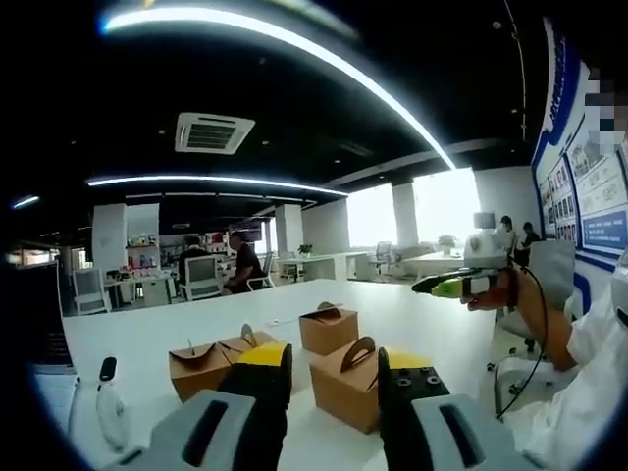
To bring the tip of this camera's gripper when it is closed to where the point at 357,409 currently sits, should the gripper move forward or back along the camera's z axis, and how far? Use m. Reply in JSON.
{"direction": "forward", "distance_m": 0.066}

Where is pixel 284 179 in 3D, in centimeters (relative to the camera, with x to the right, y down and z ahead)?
(-104.0, -169.9, 446.4)

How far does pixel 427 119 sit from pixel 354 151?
1.555 meters

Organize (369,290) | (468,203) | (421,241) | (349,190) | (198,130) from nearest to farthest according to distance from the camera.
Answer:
(369,290) < (198,130) < (468,203) < (421,241) < (349,190)

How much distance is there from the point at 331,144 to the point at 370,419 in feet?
11.957

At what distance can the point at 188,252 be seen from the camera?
2245mm

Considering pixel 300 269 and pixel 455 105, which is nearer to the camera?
pixel 455 105

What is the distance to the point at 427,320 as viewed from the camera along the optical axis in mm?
543

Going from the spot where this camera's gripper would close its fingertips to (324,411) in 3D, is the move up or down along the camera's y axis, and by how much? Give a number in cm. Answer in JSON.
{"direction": "down", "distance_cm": 17.9}

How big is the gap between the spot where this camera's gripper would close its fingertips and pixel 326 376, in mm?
143

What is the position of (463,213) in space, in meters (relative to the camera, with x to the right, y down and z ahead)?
(2.881, -0.850, 3.709)

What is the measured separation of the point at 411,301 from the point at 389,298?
0.350 feet

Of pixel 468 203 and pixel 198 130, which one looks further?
pixel 468 203

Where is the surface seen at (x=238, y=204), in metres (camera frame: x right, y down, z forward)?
(-2.660, -1.426, 5.562)

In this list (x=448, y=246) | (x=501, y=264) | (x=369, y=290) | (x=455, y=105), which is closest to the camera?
(x=501, y=264)

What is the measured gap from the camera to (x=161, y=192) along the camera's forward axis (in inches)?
138.41

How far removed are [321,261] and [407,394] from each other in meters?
4.479

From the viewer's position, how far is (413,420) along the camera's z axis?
0.047 metres

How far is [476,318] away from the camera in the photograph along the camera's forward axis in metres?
0.473

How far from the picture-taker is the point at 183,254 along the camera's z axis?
86.45 inches

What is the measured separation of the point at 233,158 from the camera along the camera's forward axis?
3.033 meters

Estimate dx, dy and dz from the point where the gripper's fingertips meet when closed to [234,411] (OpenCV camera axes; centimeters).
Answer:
(-2.7, -0.1, -7.9)

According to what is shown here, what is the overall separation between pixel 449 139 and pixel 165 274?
5331 millimetres

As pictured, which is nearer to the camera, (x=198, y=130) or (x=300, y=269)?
(x=198, y=130)

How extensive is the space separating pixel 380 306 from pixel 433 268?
70.78 inches

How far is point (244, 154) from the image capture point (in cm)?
299.7

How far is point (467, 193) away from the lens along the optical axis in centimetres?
358.8
